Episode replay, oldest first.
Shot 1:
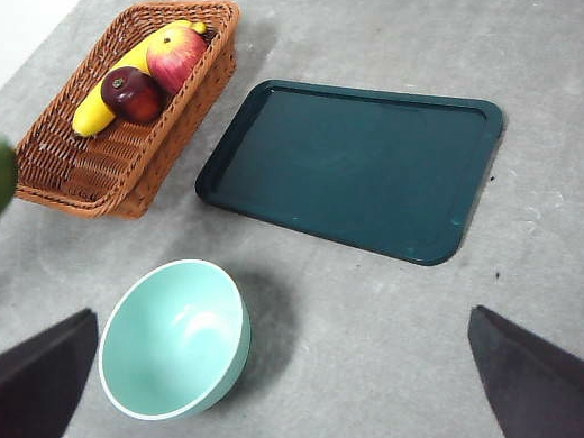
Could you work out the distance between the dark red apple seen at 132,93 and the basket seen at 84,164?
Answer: 0.113 meters
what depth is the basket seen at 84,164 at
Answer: 0.591 meters
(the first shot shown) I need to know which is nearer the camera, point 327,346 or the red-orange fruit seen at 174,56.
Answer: point 327,346
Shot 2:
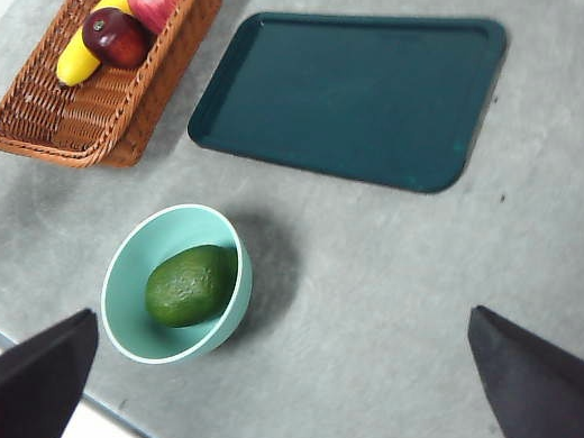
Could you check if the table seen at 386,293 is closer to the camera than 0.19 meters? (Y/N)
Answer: N
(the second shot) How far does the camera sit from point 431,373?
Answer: 0.330 meters
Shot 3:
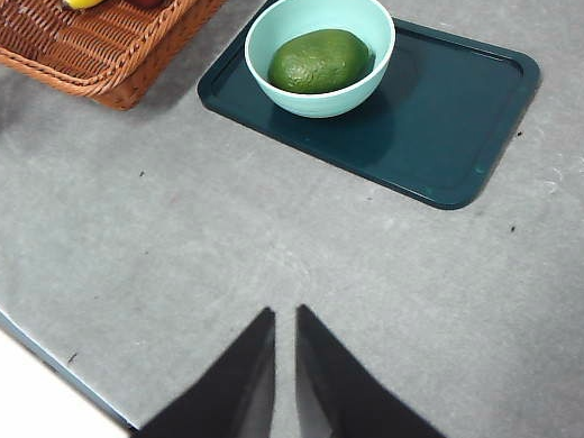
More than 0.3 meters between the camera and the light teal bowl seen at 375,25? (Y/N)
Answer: Y
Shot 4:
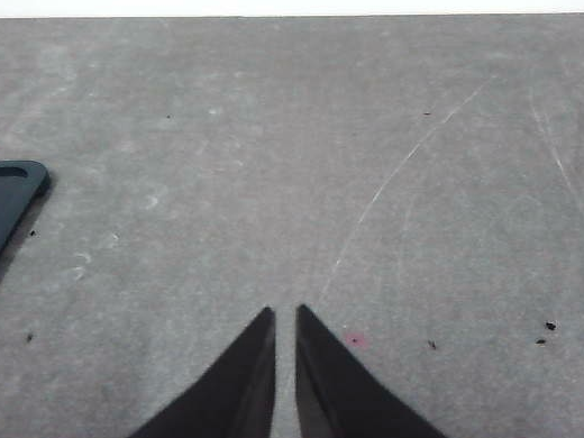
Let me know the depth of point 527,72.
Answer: 0.519 meters
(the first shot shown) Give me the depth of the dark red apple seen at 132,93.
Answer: 0.541 meters
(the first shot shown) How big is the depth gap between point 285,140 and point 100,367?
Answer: 0.140 meters
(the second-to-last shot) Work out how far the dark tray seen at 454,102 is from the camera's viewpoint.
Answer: 0.420 meters
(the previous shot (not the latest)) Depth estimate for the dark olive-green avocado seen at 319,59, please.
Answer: 0.395 meters
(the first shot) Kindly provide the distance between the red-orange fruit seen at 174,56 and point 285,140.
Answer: 0.155 meters
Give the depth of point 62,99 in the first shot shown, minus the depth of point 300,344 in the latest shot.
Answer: 0.486 meters
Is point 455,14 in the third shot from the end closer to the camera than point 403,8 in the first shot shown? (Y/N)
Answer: Y
